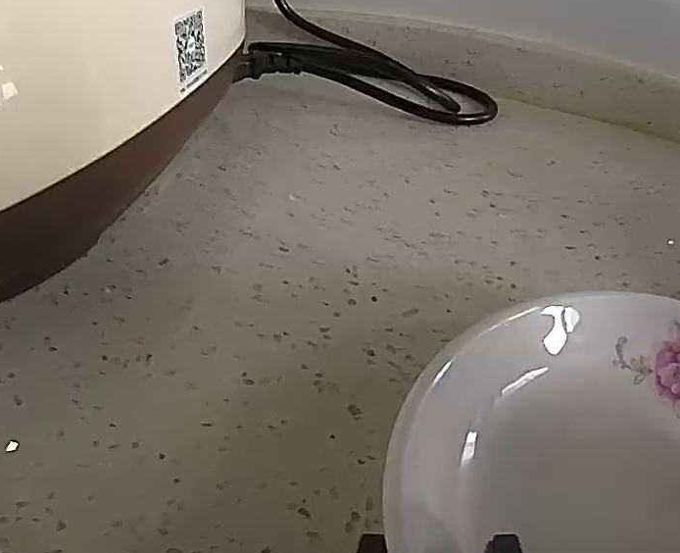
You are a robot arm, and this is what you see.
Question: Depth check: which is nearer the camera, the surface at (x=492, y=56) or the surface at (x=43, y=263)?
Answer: the surface at (x=43, y=263)

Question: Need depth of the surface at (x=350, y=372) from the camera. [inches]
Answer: about 7.0 inches

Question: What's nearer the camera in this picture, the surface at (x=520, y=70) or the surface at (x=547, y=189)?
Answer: the surface at (x=547, y=189)

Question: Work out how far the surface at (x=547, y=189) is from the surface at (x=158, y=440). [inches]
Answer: about 8.0 inches

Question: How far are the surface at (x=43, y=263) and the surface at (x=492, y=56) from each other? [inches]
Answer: about 11.0 inches

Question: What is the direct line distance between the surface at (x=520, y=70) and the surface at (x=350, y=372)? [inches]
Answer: about 9.9 inches

